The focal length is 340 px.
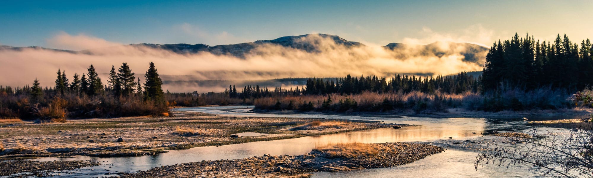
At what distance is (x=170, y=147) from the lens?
77.6ft

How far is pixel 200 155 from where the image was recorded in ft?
68.1

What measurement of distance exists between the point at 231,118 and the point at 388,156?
42.4 meters

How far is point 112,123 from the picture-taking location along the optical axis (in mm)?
44938

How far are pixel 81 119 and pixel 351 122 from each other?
43190 mm

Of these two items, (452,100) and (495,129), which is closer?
(495,129)

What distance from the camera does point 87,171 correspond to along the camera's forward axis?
15.7 metres

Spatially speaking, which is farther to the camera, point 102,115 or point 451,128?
point 102,115

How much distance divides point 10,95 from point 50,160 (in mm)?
68043

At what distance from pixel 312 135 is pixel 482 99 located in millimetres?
52305

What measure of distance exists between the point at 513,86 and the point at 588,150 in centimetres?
8168

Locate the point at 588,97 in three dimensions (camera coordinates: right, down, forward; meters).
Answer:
(7.22, 0.21, 8.42)

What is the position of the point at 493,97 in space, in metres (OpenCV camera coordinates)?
(38.52, 1.59, 66.62)

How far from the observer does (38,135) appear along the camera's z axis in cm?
2889

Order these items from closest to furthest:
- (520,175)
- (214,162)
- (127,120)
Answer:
(520,175)
(214,162)
(127,120)

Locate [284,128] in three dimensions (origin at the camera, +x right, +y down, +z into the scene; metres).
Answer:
(-1.34, 4.46, 38.16)

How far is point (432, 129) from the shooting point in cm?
3744

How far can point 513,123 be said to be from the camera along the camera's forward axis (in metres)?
42.8

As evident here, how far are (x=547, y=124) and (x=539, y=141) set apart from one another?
715 inches

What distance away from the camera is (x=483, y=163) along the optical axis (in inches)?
695

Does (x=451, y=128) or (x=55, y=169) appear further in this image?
(x=451, y=128)

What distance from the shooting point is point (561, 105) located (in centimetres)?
6353

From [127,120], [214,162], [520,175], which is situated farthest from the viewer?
[127,120]
